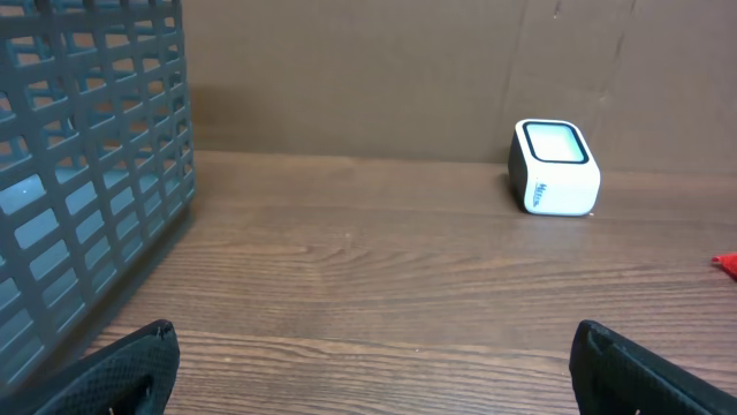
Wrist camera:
<question>Checking alignment with the grey plastic basket at (80, 173): does the arm go left or right?</question>
<answer>Left.</answer>
<question>Would moving the gripper 100mm in its pointing direction leave it still before the grey plastic basket at (80, 173)? True or false?</question>
<answer>True.</answer>
